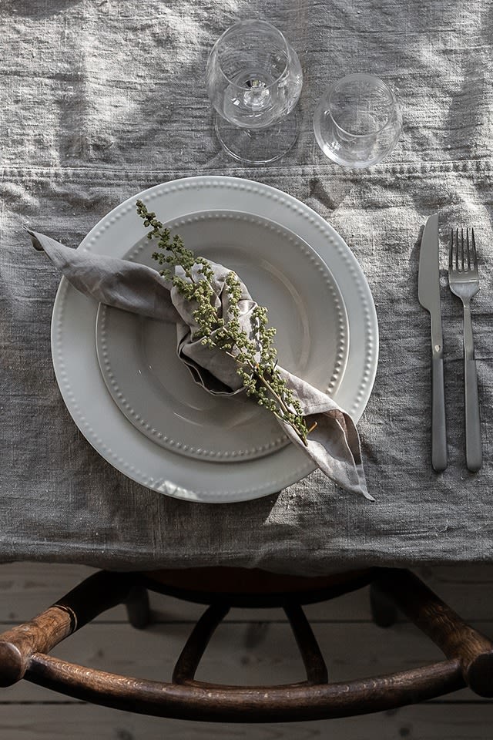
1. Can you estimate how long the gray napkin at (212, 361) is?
roughly 0.348 m
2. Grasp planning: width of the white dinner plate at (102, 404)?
roughly 0.271 m
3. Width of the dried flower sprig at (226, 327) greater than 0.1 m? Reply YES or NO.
NO
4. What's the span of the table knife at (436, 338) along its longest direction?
roughly 0.219 m
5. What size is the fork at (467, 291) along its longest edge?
roughly 0.209 m
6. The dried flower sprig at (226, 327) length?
roughly 0.224 m
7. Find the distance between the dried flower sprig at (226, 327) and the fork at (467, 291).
roughly 0.234 m
